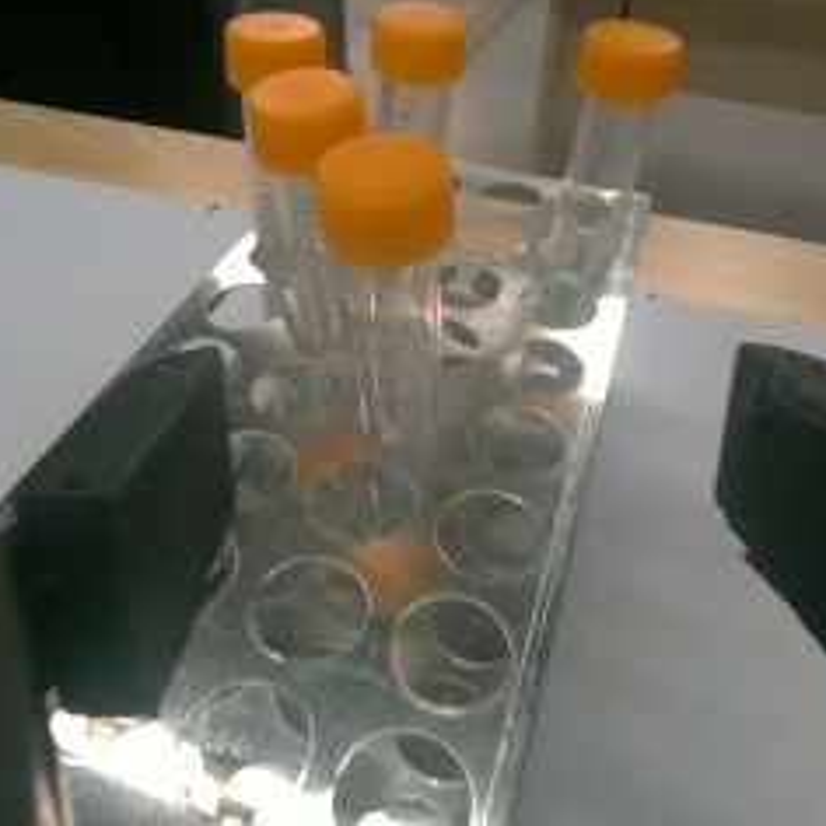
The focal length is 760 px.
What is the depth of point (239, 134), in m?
1.565
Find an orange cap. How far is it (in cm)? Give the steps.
Pixel: (631, 47)
Opposite edges: (579, 63), (680, 63)
Apparent size = 680 − 579 = 101 px
Physical size ≈ 2.1 cm
Depth = focal length × physical size ÷ apparent size = 760 × 2.1 ÷ 101 = 15.8 cm
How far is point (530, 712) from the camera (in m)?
0.113
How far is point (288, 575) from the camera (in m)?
0.126
